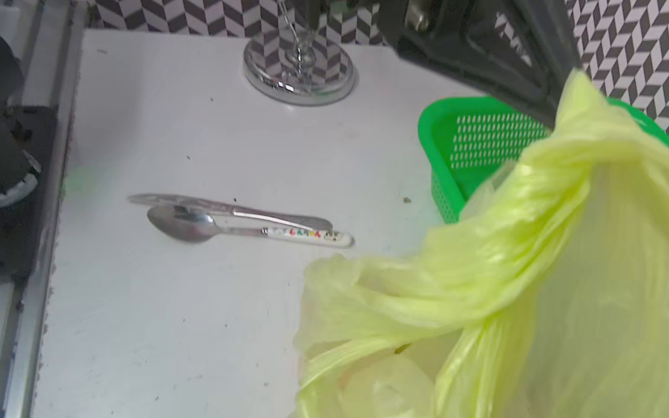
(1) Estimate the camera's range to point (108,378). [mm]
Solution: Approx. 364 mm
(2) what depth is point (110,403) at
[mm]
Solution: Approx. 352 mm
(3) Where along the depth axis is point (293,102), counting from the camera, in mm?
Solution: Approx. 597 mm
